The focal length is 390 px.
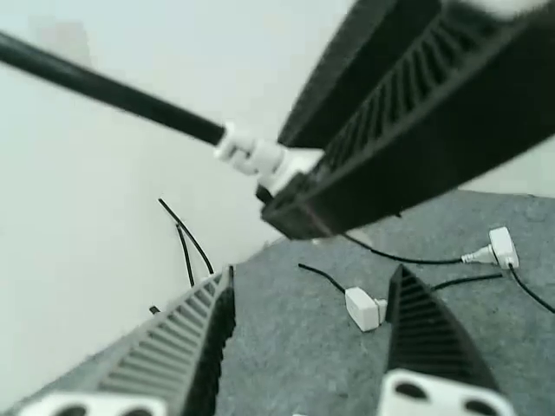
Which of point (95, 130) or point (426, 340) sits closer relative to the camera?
point (426, 340)

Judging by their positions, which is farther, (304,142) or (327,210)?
(304,142)

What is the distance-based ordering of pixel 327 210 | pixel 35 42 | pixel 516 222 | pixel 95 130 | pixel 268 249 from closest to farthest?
pixel 327 210
pixel 35 42
pixel 95 130
pixel 516 222
pixel 268 249

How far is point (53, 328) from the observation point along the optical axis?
48.3 centimetres

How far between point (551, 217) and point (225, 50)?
1.738 ft

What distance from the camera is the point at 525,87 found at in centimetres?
5.8

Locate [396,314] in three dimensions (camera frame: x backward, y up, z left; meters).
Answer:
(-0.100, -0.027, -0.031)

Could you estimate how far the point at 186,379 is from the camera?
81mm

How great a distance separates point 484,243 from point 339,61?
513 millimetres

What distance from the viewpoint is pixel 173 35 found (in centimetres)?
53.5

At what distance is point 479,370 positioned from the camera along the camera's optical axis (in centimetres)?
8.0

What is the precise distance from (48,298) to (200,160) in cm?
26.8

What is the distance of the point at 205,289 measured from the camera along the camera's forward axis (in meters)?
0.110

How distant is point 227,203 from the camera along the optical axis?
0.631 meters

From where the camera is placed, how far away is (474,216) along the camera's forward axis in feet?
2.014

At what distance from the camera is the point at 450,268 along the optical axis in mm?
505

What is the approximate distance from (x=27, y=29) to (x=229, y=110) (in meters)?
0.275

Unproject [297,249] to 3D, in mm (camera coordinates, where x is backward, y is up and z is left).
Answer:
(-657, -68, -36)

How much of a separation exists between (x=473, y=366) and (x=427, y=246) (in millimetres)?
517

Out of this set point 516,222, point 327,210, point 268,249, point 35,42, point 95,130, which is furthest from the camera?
point 268,249

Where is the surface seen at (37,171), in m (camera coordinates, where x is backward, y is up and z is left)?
(-0.451, 0.043, 0.273)

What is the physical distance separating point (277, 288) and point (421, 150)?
1.665 feet

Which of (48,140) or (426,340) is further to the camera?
(48,140)
